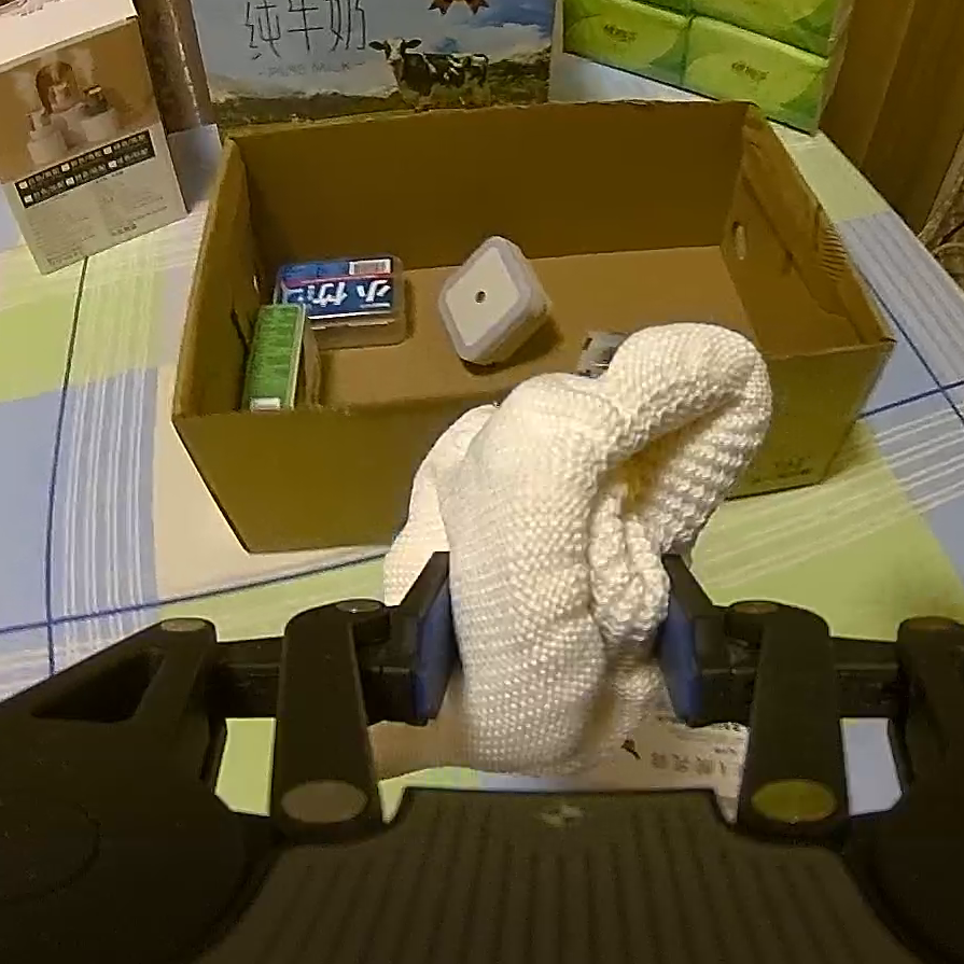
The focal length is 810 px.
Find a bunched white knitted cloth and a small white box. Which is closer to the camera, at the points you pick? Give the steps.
Bunched white knitted cloth: at (582, 520), depth: about 12.3 cm
Small white box: at (69, 122), depth: about 46.0 cm
Comparison: 12.3 < 46.0
Closer to the camera: bunched white knitted cloth
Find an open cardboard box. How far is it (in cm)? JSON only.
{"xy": [809, 253], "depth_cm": 43.3}
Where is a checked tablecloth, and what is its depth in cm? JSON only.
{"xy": [12, 446], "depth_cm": 43.5}
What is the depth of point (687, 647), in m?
0.10
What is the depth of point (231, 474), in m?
0.34
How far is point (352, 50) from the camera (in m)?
0.55
